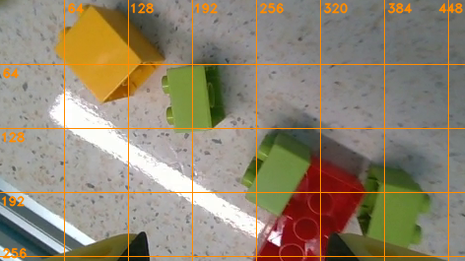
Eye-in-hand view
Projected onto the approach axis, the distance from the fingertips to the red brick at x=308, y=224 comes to 3.1 in.
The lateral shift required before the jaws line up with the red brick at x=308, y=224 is 1.5 in right.
